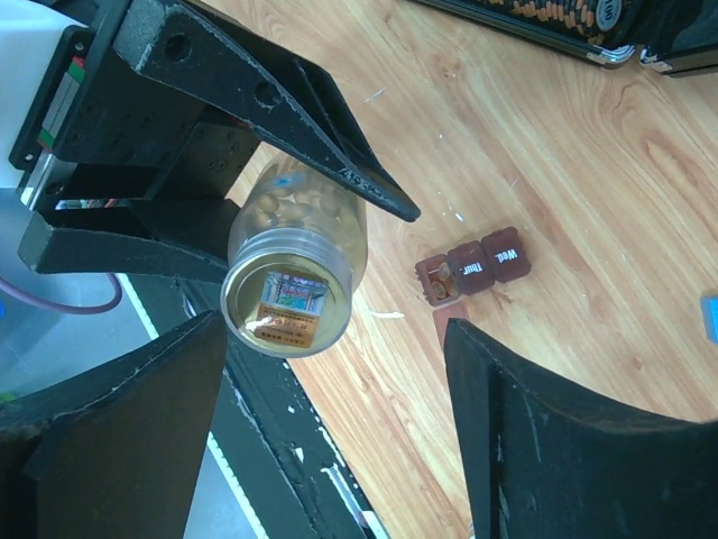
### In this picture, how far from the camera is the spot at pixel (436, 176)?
0.412 m

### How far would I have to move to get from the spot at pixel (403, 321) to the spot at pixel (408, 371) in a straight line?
0.044 m

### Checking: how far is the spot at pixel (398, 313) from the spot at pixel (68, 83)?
0.331 m

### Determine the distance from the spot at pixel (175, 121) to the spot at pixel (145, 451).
0.119 m

